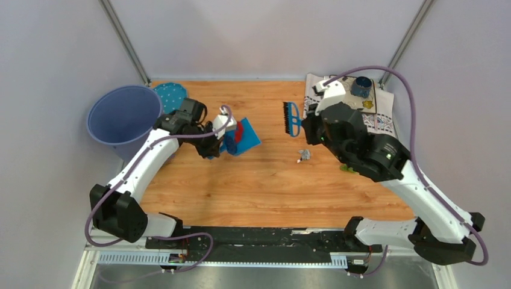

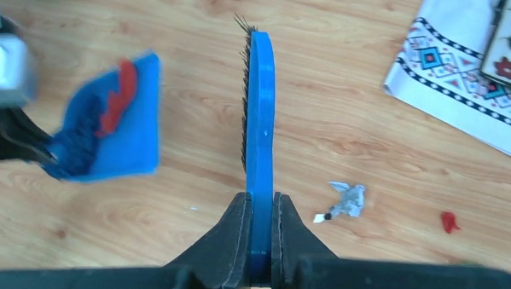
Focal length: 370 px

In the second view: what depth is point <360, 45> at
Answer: 57.7 cm.
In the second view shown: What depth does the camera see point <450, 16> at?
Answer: 56.7 cm.
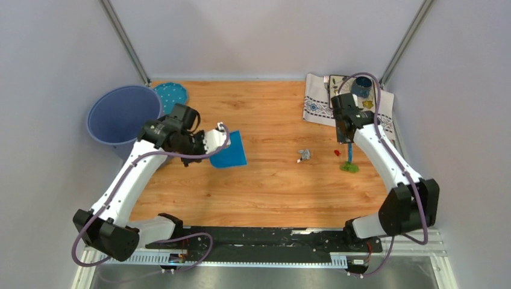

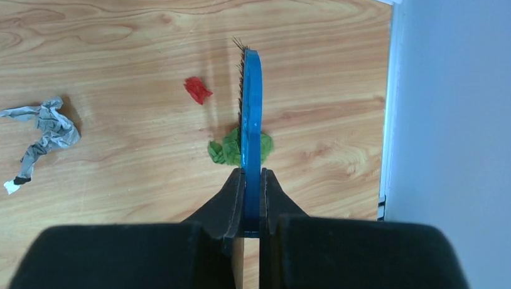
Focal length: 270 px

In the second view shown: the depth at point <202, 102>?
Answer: 57.3 cm.
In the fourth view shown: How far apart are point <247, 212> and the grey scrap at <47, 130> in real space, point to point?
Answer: 22.2 cm.
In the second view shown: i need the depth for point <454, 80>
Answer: 53.8 cm.
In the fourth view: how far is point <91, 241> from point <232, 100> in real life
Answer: 26.2 cm.
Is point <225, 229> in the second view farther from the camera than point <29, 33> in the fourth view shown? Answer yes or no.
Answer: No.
